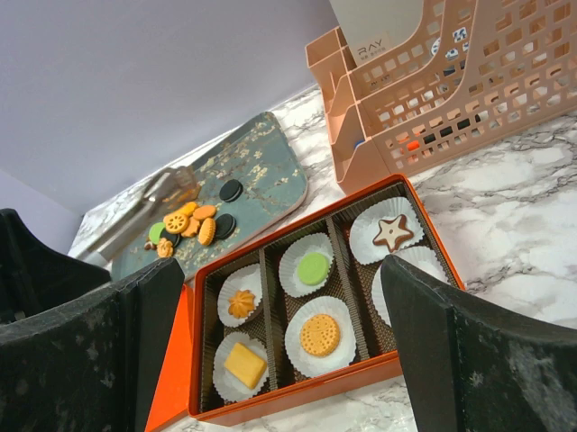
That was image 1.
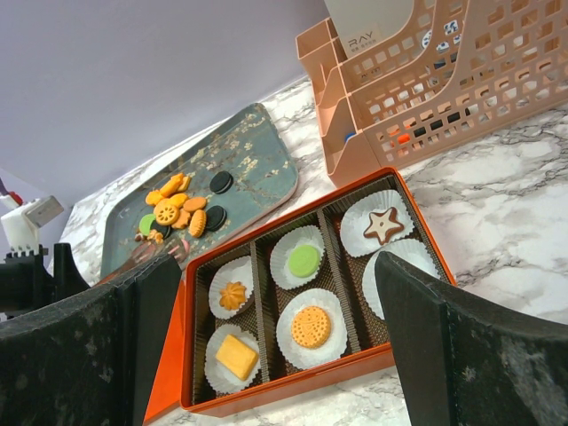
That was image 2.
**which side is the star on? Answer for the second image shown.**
Right

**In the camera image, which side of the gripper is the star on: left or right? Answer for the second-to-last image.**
Right

